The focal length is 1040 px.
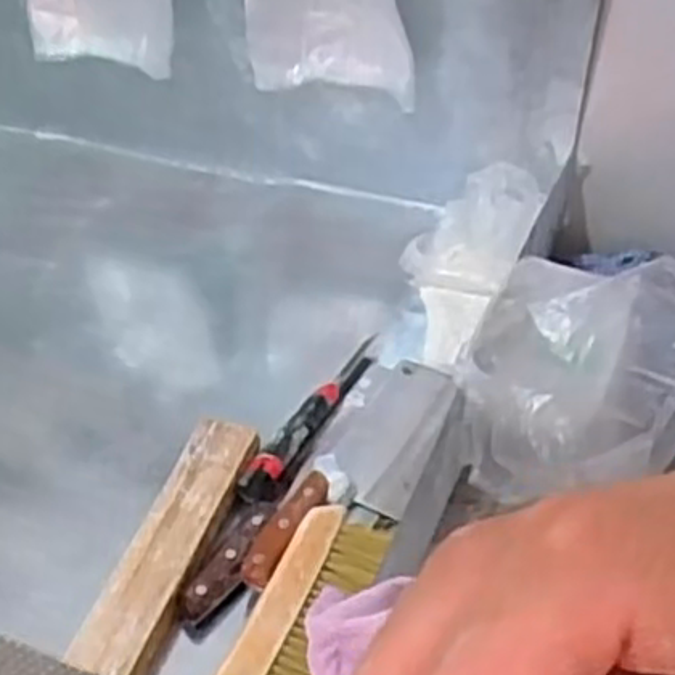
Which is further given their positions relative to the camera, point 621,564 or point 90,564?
point 90,564

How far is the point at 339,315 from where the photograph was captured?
125.9 cm

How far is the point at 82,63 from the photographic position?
3.966ft

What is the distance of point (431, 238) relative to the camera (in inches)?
43.84

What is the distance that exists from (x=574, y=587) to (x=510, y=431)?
26.61 inches

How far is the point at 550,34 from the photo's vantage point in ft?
3.576

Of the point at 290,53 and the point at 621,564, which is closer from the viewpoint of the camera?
the point at 621,564

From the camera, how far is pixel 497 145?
1186 mm

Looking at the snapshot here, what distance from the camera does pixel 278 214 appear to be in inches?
48.67

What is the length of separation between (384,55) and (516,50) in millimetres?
131

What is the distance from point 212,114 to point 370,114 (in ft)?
0.642

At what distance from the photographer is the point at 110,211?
48.44 inches

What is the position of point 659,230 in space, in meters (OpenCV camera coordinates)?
(0.346, -0.110, 1.177)

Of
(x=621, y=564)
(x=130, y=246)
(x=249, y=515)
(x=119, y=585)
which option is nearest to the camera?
(x=621, y=564)

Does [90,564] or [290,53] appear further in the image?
[290,53]

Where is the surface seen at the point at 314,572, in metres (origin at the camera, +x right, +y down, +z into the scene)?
(-0.018, 0.178, 0.767)

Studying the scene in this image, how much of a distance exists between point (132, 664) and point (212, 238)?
0.584 metres

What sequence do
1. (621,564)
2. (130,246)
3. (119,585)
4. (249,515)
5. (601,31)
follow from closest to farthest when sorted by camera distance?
1. (621,564)
2. (119,585)
3. (249,515)
4. (601,31)
5. (130,246)

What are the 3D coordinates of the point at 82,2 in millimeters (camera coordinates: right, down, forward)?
(-273, -351, 1138)

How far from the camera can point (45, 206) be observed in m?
1.249

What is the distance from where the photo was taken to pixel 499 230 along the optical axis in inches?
43.78

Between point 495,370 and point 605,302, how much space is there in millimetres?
97

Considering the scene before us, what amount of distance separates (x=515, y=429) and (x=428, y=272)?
33.9 centimetres
